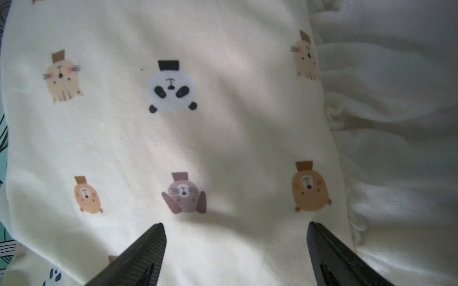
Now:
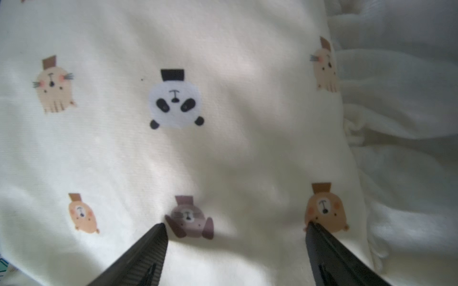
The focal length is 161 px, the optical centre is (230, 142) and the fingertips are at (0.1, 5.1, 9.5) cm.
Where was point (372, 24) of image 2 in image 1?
[349, 19]
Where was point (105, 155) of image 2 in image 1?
[109, 138]
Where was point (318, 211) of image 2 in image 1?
[303, 186]
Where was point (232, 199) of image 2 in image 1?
[224, 176]
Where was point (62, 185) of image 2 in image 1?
[69, 169]
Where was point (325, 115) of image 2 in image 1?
[306, 101]
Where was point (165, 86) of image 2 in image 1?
[162, 75]
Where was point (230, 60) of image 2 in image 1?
[219, 51]
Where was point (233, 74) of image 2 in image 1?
[222, 64]
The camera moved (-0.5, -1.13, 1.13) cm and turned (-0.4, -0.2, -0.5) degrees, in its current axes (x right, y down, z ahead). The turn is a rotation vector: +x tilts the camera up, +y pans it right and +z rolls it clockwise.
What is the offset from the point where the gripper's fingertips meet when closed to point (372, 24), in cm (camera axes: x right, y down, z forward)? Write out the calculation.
Same point in image 1: (349, 19)
Lens distortion: small
Without the rotation = (349, 19) rotated by (0.4, 0.2, 0.5) degrees = (352, 18)
Shift in x = 352 − 372 = -20 px
Pixels from centre = 352 − 230 = 122 px
Depth = (focal length × move right − pixels from centre × move ahead) ÷ shift = (161 × (-0.5) − 122 × 1.13) ÷ (-20) = (-80.5 − 137.86) ÷ (-20) = -218.36 ÷ (-20) = 10.9 cm
Right of the camera ≈ 9.7 cm
Down from the camera ≈ -7.5 cm
Offset = (right, down, depth) − fingertips = (9.7, -7.5, 10.9) − (0.1, 5.1, 9.5) = (9.6, -12.6, 1.4) cm
If I closed now, would that point be between the fingertips? no
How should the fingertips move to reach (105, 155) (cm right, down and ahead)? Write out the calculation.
Same point in image 1: (109, 138)
Lens distortion: small
Without the rotation = (109, 138) rotated by (0.4, 0.2, 0.5) degrees = (110, 136)
Shift in y = 136 − 155 = -19 px
Pixels from centre = 136 − 142 = -6 px
Depth = (focal length × move down − pixels from centre × move ahead) ÷ shift = (161 × (-1.13) − (-6) × 1.13) ÷ (-19) = (-181.93 − (-6.78)) ÷ (-19) = -175.15 ÷ (-19) = 9.2 cm
Right of the camera = (x − centre x) × depth ÷ focal length = (105 − 230) × 9.2 ÷ 161 = -7.1 cm
Down from the camera = (y − centre y) × depth ÷ focal length = (155 − 142) × 9.2 ÷ 161 = 0.7 cm
Offset = (right, down, depth) − fingertips = (-7.1, 0.7, 9.2) − (0.1, 5.1, 9.5) = (-7.2, -4.4, -0.3) cm
If I closed now, would that point be between the fingertips? no
